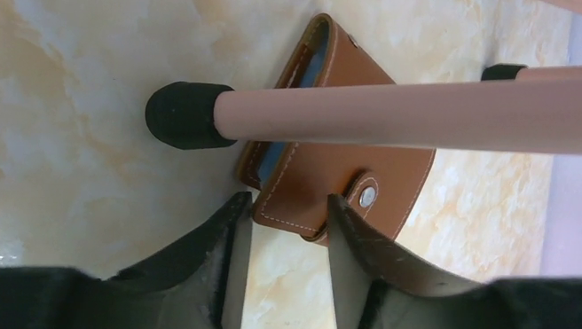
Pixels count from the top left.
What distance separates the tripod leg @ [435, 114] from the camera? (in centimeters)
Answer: Approximately 7 centimeters
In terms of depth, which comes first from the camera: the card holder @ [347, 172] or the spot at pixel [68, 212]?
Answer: The spot at pixel [68, 212]
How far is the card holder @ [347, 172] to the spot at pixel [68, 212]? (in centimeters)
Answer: Approximately 10 centimeters
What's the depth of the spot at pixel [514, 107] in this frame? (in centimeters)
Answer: Approximately 7 centimeters
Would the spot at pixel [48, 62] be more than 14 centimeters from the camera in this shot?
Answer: No
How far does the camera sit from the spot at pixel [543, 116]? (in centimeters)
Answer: Approximately 6 centimeters
